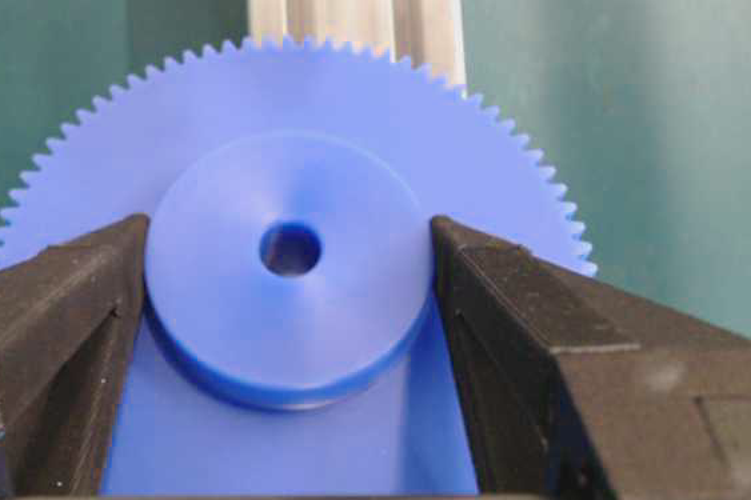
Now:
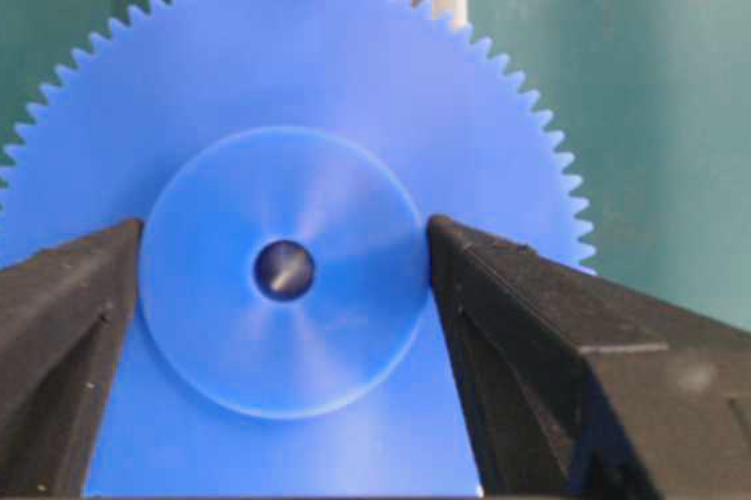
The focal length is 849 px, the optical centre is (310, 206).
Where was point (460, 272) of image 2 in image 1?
on the gripper
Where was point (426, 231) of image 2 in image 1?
moved
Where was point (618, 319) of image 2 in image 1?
on the gripper
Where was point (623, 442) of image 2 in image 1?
on the gripper
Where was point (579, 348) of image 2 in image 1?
on the gripper
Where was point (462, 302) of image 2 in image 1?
on the gripper
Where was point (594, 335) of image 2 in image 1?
on the gripper
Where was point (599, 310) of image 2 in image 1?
on the gripper
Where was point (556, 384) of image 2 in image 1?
on the gripper
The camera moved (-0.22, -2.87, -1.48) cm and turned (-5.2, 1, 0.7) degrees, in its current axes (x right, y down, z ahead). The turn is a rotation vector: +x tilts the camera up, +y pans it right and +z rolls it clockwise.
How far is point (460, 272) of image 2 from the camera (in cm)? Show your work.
In image 1: it moves with the camera, so can't triangulate
Depth by eye ≈ 14.0 cm
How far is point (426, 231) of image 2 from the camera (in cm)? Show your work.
In image 1: it moved, so can't triangulate
Depth by eye ≈ 16.5 cm
